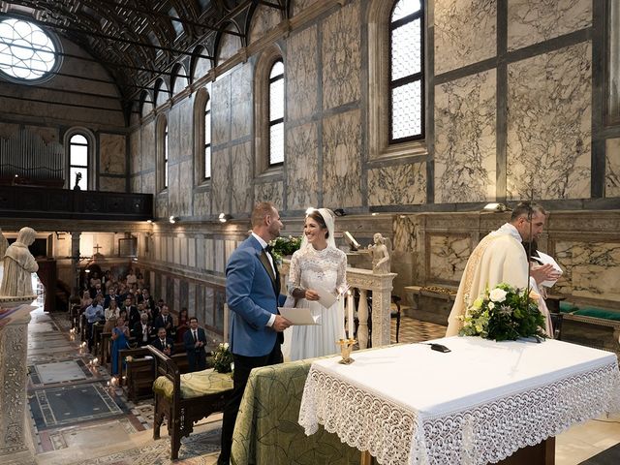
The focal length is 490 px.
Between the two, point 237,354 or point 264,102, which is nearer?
point 237,354

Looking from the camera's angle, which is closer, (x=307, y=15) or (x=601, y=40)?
(x=601, y=40)

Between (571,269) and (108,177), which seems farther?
(108,177)

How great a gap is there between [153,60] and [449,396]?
73.3 ft

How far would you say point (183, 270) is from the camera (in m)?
20.2

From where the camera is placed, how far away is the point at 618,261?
6.40m

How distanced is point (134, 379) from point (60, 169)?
654 inches

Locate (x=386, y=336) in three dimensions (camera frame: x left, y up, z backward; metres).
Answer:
(-0.88, -1.21, -5.66)

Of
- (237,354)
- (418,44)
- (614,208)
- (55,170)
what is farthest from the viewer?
(55,170)

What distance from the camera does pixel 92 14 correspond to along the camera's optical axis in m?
20.9

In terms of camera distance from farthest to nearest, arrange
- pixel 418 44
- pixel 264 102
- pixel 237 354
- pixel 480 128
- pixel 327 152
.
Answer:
pixel 264 102
pixel 327 152
pixel 418 44
pixel 480 128
pixel 237 354

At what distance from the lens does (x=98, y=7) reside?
63.5 ft

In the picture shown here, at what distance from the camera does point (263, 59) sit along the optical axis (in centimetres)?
1453

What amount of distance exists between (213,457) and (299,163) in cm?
917

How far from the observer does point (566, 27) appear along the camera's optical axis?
6.95 meters

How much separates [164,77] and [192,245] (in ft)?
25.0

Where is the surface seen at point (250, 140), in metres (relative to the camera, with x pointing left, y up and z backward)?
(1.85, 2.85, -15.16)

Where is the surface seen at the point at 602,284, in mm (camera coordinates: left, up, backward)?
(-3946, -700, -6578)

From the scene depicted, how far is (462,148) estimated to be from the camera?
8484mm

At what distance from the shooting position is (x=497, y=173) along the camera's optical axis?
789 cm

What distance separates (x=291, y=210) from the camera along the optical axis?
1317 centimetres

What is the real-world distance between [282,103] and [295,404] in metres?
11.9

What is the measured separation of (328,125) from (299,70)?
6.94 feet
